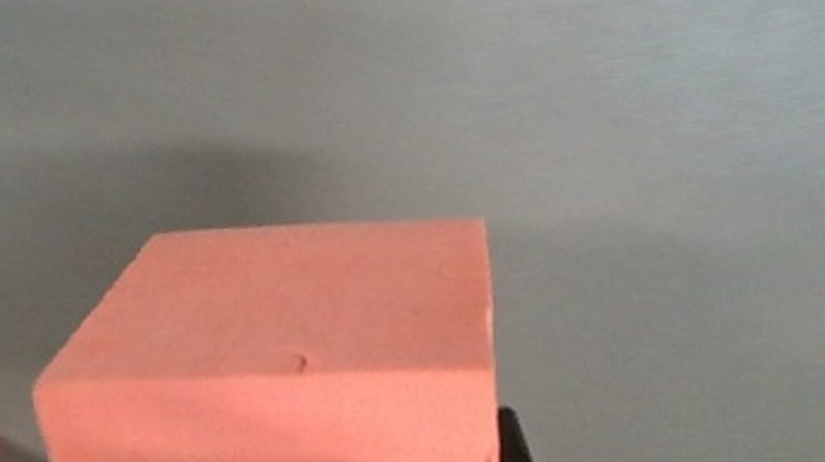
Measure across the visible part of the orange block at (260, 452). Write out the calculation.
True span ≈ 6.0 cm
Edges: (50, 459), (498, 446)
Apparent span = √((498 − 50)² + (459 − 446)²) = 448 px
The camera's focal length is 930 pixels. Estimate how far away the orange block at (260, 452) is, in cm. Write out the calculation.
Distance = focal length × true span ÷ apparent span = 930 × 6.0 ÷ 448 = 12.5 cm
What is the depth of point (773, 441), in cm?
26.7
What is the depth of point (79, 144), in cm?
26.3
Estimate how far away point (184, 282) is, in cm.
15.1
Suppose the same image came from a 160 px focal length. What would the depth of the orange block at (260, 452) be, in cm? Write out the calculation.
Distance = focal length × true span ÷ apparent span = 160 × 6.0 ÷ 448 = 2.1 cm
